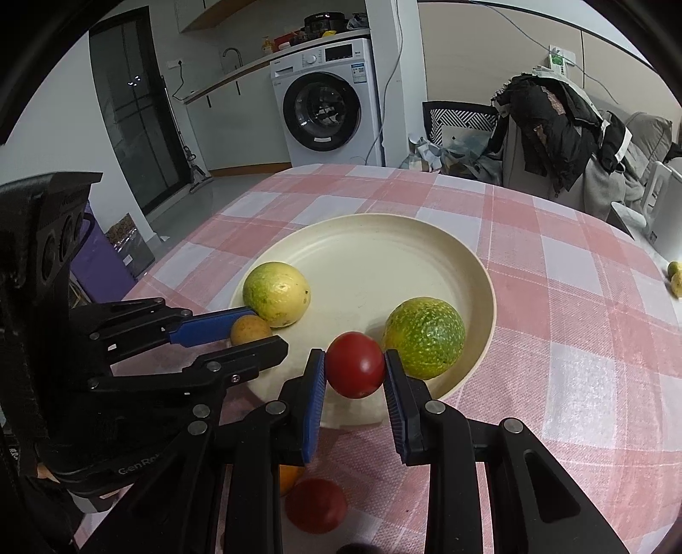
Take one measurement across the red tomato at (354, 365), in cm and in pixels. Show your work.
True size ≈ 3.0 cm
Endpoints: (354, 331), (354, 398)
Size in the image = 398 - 331 = 67 px
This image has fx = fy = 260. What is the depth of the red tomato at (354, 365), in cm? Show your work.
Distance from the camera = focal length × true size / size in the image = 260 × 3.0 / 67 = 11.6 cm
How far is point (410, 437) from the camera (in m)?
0.067
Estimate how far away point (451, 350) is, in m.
0.131
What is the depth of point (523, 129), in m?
0.627
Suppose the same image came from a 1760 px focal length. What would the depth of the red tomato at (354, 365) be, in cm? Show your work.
Distance from the camera = focal length × true size / size in the image = 1760 × 3.0 / 67 = 78.8 cm
